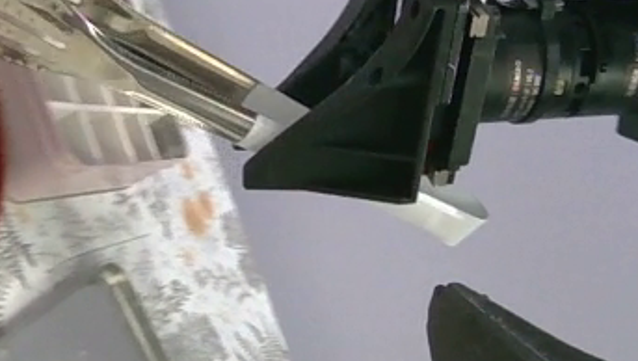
Any idea how far pixel (358, 162) is from pixel (473, 177)? I need it in cm. -> I get 49.9 centimetres.
How far is pixel (162, 293) from where the picture was taken? I need it in cm. -> Close to 62.7 centimetres.
Which is nearer to the camera, would you say: pixel (425, 267) or pixel (36, 268)? -> Pixel (36, 268), it seems.
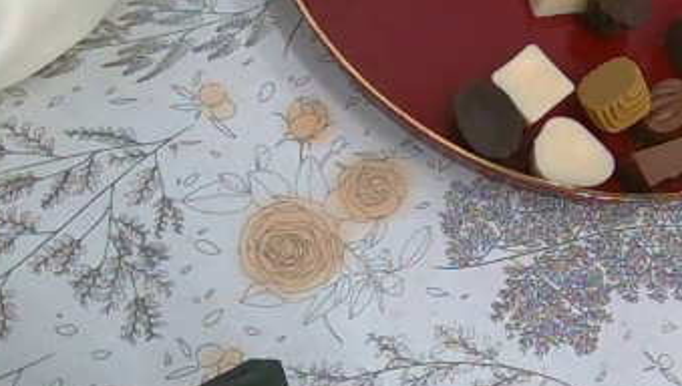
Any idea how far pixel (322, 256) is from pixel (435, 226)? I need it in cm. -> I get 4.7 centimetres.
How far is pixel (220, 316) from where the picture was taken? I need it in cm. -> Close to 33.9 centimetres.
